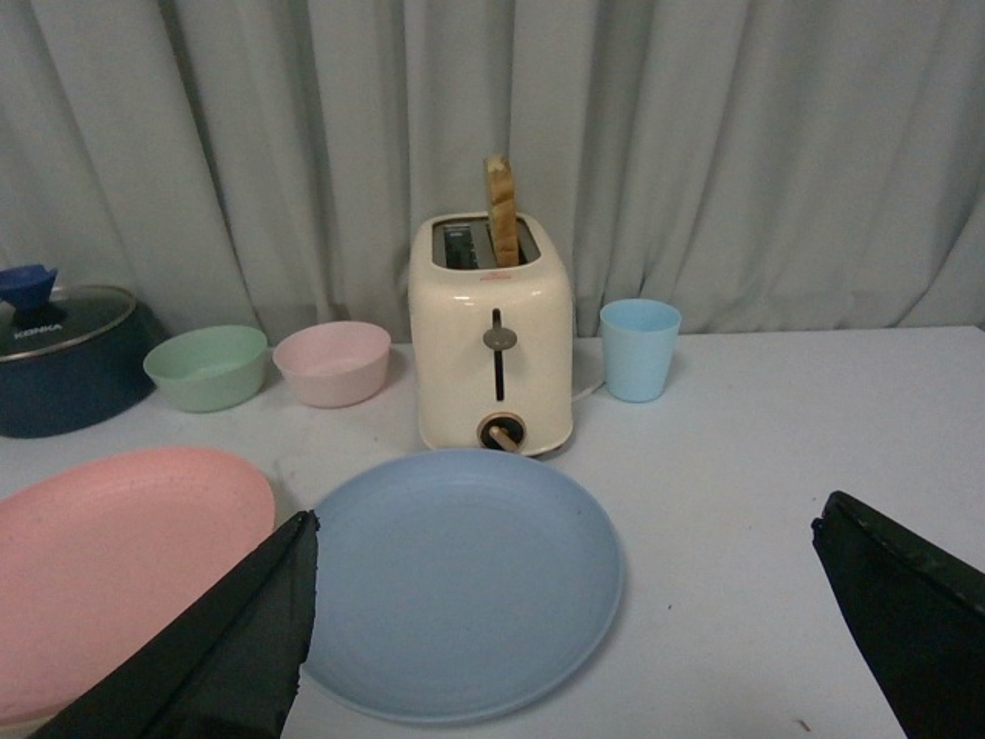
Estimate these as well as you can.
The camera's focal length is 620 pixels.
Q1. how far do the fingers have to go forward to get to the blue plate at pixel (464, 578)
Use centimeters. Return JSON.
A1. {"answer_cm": 21.9}

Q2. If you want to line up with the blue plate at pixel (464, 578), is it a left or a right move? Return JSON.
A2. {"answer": "left"}

